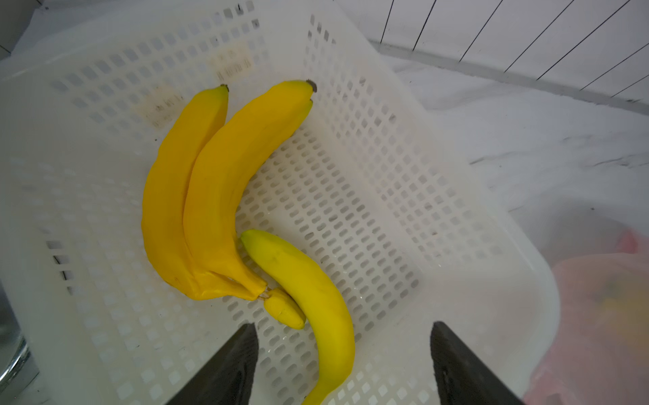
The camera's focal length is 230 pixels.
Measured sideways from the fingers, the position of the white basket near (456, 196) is 9.3 cm to the right.
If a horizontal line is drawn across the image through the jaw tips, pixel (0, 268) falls above it.
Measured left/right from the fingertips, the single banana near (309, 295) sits 2.1 cm to the left.
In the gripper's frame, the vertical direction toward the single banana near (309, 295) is down.
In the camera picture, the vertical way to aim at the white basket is up.
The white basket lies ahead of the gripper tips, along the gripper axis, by 9.5 cm.
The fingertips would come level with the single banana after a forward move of 7.6 cm.
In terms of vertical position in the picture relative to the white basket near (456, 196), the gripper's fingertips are further down.
